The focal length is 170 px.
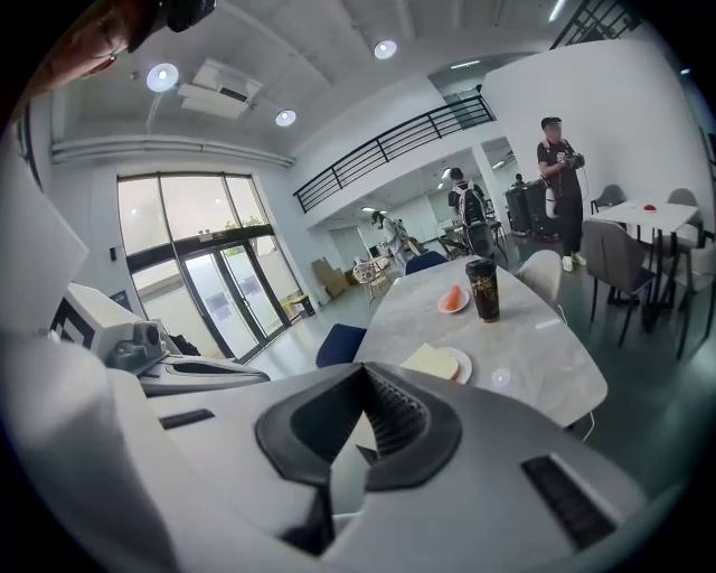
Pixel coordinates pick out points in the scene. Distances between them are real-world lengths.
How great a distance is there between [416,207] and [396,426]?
254.91 inches

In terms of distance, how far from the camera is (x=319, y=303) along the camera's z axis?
4.742 m

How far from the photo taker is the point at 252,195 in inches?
155.65

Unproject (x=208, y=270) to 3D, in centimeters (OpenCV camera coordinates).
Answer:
(-310.5, -25.8, 274.6)

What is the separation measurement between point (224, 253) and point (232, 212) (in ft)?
3.696

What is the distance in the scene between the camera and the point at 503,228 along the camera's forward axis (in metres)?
3.138

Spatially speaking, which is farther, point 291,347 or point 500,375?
point 291,347

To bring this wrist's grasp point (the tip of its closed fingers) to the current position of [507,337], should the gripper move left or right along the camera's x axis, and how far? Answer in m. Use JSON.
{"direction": "right", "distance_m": 0.394}

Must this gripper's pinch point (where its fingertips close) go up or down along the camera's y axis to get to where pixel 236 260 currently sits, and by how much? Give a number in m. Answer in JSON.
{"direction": "up", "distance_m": 0.569}

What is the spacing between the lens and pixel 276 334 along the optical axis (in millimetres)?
3701

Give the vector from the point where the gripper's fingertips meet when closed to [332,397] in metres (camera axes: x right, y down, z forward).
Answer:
(-0.007, 0.004, -0.033)

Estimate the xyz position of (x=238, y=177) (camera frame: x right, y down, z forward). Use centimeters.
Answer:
(-336.6, -289.6, 359.5)

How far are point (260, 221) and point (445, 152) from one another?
4954 mm

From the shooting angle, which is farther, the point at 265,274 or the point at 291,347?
the point at 265,274

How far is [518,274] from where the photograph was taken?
0.684m

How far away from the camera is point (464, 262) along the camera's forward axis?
39.28 inches

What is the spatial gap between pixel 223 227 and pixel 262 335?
2617 millimetres

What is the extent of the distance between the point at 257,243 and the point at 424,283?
4370 mm

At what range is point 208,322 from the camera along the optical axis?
2.510 m

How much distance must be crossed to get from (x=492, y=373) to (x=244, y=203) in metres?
5.342

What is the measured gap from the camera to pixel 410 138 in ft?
10.774

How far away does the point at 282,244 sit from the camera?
14.194 feet

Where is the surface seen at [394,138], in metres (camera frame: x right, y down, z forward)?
(0.803, -3.570, 3.391)

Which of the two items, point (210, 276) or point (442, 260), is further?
point (210, 276)

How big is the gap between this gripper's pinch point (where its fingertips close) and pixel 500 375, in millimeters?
384

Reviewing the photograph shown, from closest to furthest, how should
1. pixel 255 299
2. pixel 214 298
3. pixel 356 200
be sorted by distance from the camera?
pixel 214 298, pixel 255 299, pixel 356 200

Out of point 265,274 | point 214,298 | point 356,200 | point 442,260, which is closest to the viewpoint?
point 442,260
